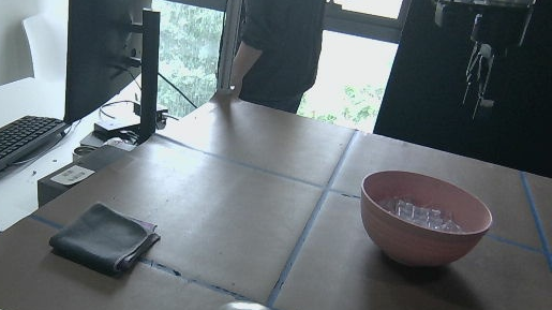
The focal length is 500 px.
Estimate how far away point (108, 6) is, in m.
1.085
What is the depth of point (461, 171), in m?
1.166
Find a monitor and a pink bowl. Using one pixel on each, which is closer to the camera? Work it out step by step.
Monitor: pixel (113, 49), depth ≈ 116.0 cm
Pink bowl: pixel (413, 245), depth ≈ 71.9 cm
Comparison: 71.9 < 116.0
Answer: pink bowl
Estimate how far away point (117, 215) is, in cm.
78.4
